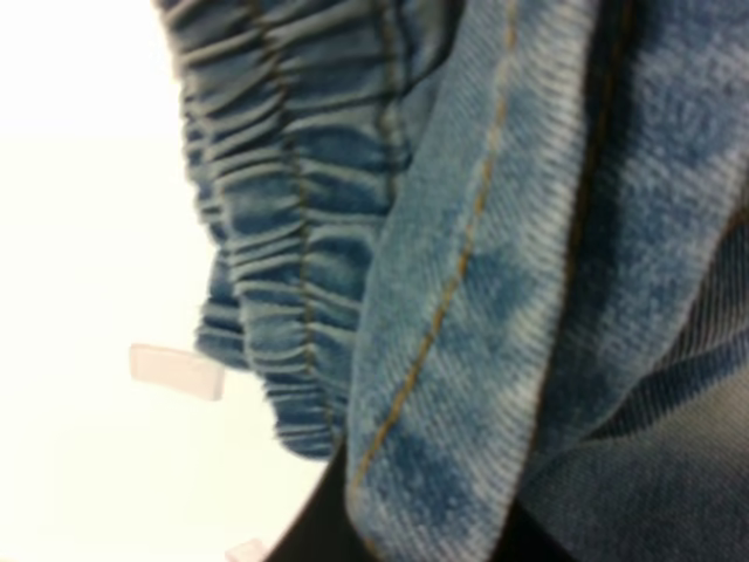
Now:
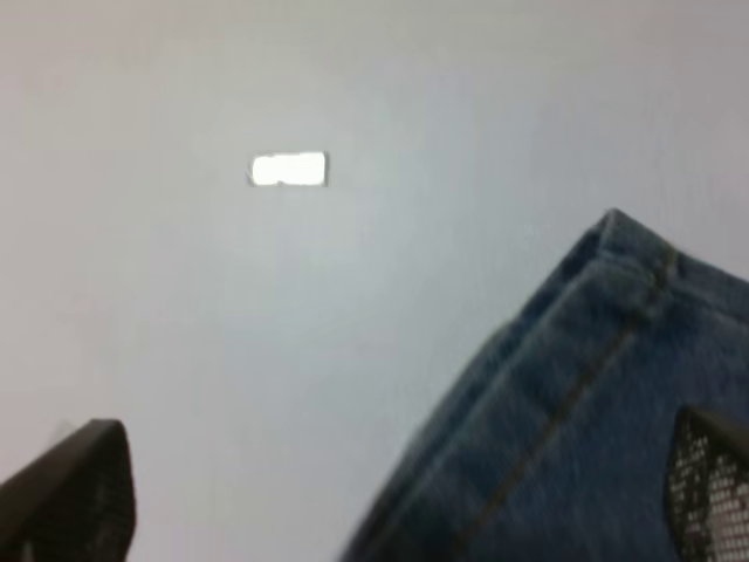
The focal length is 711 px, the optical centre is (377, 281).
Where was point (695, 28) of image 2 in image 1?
out of view
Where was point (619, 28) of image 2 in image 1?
out of view
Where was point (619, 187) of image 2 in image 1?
out of view
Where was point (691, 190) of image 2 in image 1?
out of view
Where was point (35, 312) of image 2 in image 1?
out of view
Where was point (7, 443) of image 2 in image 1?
out of view
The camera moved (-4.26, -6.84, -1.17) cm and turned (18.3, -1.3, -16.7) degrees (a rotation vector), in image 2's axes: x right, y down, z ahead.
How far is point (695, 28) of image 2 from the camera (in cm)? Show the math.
In image 1: out of view, so can't triangulate
Estimated depth ≈ 20.2 cm
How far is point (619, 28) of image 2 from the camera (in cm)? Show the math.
In image 1: out of view, so can't triangulate
Estimated depth ≈ 20.8 cm
